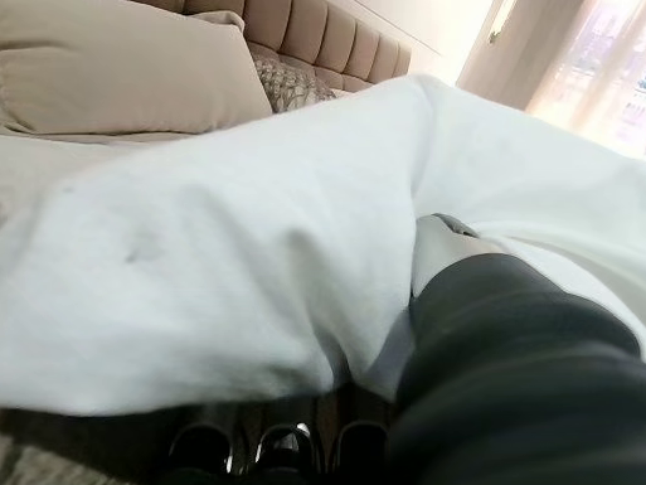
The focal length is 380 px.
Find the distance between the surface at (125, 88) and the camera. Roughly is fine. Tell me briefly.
Close to 28 inches.
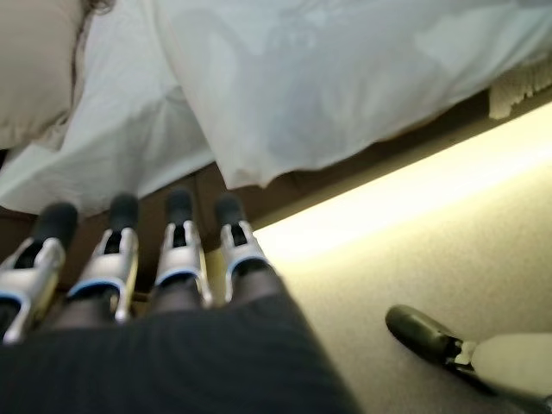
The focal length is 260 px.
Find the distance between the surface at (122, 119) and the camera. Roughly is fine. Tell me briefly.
Close to 17 inches.
